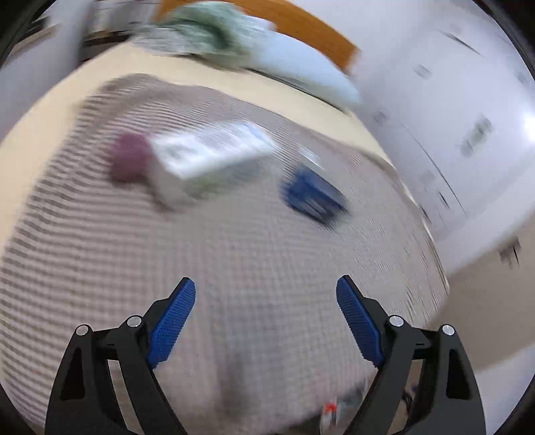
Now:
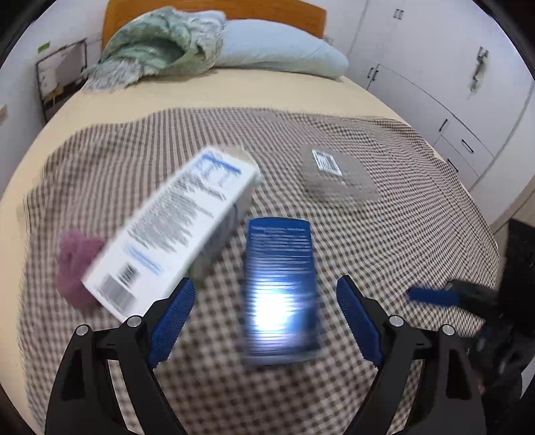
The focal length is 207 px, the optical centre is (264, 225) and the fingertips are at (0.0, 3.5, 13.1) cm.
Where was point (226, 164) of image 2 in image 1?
[252, 129]
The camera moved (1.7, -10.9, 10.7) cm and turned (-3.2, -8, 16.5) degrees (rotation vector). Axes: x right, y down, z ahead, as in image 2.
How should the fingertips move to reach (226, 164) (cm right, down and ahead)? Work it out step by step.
Same point in image 1: (252, 129)
Lens distortion: too large to triangulate
Depth: about 21.2 cm
Right of the camera: about -4.1 cm
Down from the camera: about -6.5 cm
Offset = (right, down, depth) - fingertips = (-4.1, -6.5, 21.2) - (0.0, 3.5, 13.1) = (-4.1, -10.0, 8.1) cm
Between the fingers? no
